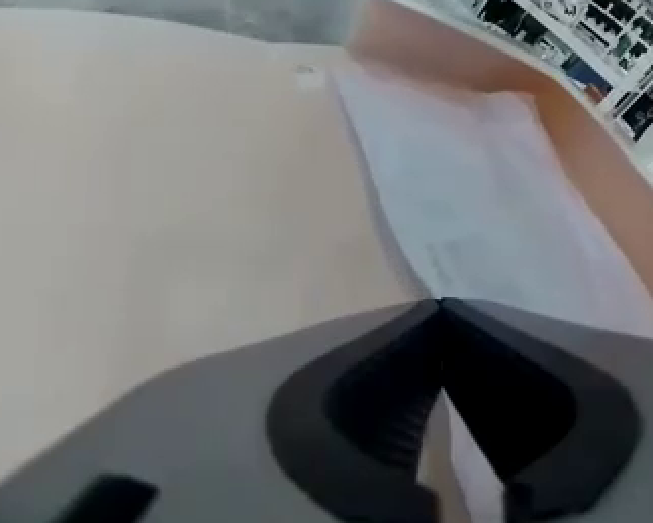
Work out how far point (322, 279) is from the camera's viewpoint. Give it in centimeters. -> 12.7cm or so.
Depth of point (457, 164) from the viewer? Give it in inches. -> It's about 6.7in away.
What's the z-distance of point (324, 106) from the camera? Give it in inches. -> I'd say 6.6in.
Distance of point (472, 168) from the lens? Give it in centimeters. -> It's roughly 17.1cm from the lens.
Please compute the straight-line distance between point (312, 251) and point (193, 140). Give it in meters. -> Around 0.076m, point to point.
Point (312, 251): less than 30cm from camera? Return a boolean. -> true
